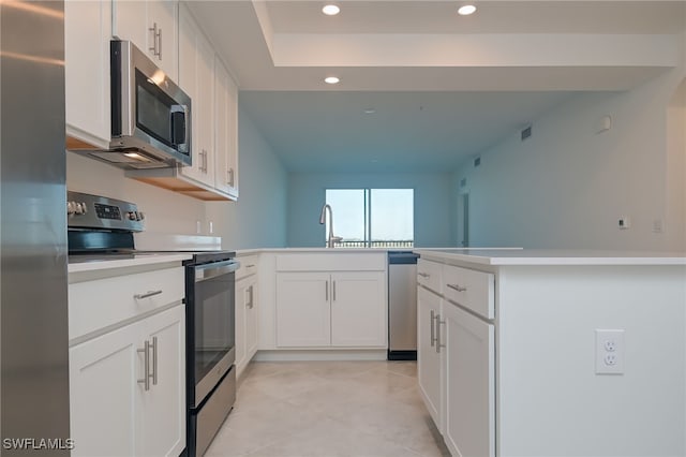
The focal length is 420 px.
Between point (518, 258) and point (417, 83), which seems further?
point (417, 83)

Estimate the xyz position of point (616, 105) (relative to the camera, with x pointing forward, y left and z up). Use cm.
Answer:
(373, -242, 109)

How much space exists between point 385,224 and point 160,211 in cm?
783

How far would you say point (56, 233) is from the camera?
73cm

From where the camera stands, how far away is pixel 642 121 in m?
3.42

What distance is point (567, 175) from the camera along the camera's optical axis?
4578mm

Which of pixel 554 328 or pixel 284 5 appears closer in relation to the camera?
pixel 554 328

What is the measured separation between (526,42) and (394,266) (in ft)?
6.27

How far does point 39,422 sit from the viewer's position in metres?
0.68

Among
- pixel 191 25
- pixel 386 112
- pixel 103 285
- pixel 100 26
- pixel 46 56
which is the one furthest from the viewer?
pixel 386 112

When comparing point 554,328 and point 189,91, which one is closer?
point 554,328

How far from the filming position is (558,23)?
110 inches

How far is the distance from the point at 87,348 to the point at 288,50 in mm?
2464

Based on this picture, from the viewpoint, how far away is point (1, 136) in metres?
0.61

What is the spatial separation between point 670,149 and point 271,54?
2.98 meters

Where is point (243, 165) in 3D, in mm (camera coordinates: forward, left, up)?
(4637, 1091, 690)

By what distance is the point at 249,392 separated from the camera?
277cm

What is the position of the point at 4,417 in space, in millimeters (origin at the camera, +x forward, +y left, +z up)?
(614, 493, -276)

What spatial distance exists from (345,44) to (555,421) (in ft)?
8.58

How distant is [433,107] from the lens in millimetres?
4781

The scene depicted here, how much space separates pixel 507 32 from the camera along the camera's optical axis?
2934mm

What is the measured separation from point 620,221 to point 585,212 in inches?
21.4

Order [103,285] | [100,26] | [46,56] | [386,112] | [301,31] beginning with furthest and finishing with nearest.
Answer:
[386,112]
[301,31]
[100,26]
[103,285]
[46,56]
